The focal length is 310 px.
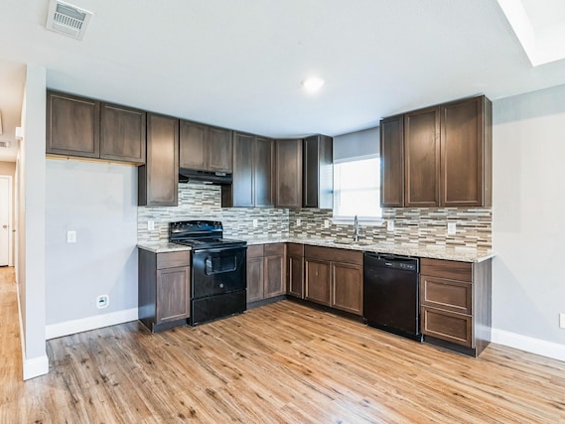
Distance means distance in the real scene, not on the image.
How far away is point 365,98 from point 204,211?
8.18ft

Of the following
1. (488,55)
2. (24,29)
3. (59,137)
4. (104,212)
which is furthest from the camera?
(104,212)

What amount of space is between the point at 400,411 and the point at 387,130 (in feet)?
9.19

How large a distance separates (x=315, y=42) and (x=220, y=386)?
99.2 inches

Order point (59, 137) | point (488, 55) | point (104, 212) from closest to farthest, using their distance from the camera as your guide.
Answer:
point (488, 55) → point (59, 137) → point (104, 212)

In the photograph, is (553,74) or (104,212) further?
(104,212)

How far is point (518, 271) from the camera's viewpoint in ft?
10.0

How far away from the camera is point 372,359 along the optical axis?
2.77m

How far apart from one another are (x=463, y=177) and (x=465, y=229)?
61 cm

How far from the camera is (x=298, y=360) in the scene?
2.74 meters

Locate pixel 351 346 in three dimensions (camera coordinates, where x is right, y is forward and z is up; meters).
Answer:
(0.66, 3.06, -1.29)

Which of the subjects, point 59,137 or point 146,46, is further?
point 59,137

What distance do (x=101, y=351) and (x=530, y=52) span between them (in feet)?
14.0

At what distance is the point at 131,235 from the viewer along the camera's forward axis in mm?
3659

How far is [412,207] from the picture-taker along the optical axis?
11.5 feet

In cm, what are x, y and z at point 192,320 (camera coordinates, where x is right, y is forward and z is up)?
(-101, 348, -120)

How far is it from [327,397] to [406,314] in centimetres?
139

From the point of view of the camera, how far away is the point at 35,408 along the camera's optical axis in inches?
79.2

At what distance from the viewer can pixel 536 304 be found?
295cm

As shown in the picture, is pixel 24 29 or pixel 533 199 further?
pixel 533 199

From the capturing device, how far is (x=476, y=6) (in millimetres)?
1751

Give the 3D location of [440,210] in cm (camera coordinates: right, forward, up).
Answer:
(175, 355, 2)

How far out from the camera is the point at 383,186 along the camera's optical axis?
374cm
